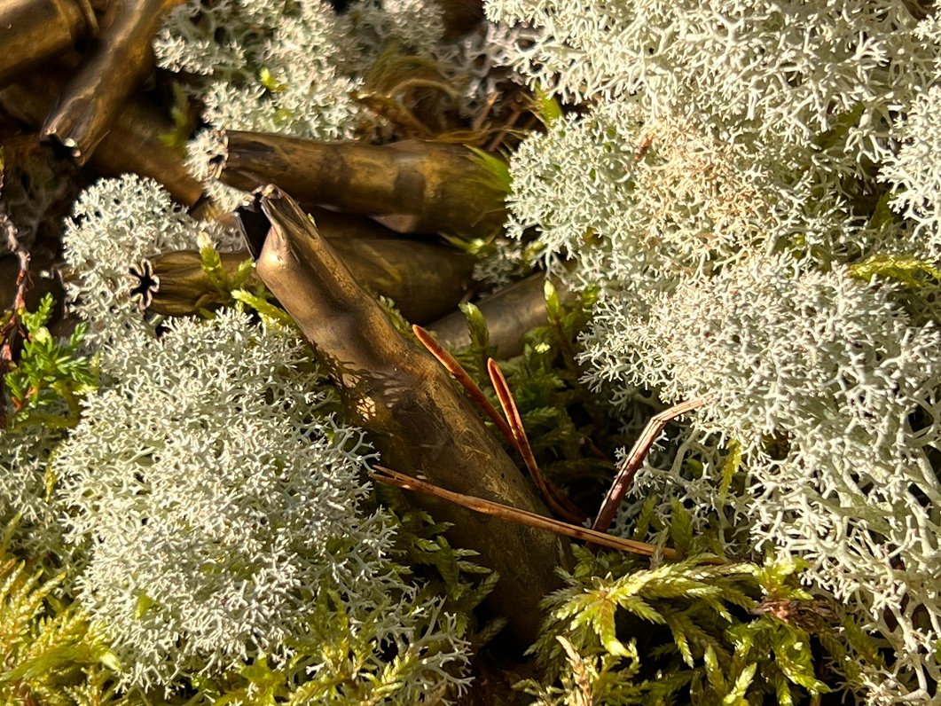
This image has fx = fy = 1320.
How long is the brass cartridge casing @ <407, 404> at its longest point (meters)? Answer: 0.042 m.
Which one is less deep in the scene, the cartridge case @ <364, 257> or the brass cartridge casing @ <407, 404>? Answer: The brass cartridge casing.
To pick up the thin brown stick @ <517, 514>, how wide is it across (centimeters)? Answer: 0.1 cm.
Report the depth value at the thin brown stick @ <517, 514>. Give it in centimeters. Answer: 10.8 cm.
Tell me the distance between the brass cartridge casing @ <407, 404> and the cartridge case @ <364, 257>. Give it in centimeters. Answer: 2.5 cm.
